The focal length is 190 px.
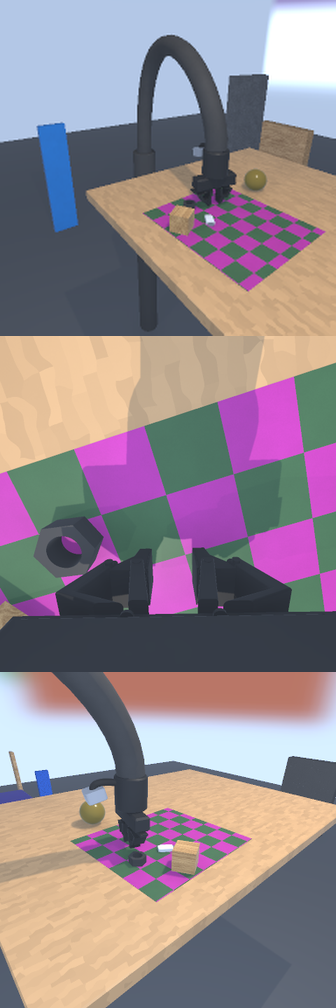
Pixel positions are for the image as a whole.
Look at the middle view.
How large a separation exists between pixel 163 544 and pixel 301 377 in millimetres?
129

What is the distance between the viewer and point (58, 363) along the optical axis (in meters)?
0.11

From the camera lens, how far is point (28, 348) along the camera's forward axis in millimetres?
104

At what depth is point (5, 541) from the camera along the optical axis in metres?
0.13

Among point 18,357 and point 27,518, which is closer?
point 18,357

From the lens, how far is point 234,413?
112mm

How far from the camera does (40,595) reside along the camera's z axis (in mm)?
141

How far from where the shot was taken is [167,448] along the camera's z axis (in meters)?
0.12

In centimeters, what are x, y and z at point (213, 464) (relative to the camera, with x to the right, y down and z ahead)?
(2.8, -2.5, 11.9)

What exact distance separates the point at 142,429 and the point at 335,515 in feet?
0.46

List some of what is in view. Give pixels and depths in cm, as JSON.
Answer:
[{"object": "nut", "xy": [60, 554], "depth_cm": 12.5}]

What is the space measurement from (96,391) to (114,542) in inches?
3.66

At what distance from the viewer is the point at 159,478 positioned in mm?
121

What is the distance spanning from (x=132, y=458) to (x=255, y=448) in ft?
0.25

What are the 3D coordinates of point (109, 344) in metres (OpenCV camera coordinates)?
(-0.031, -0.086, 0.104)

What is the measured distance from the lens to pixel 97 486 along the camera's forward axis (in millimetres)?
122
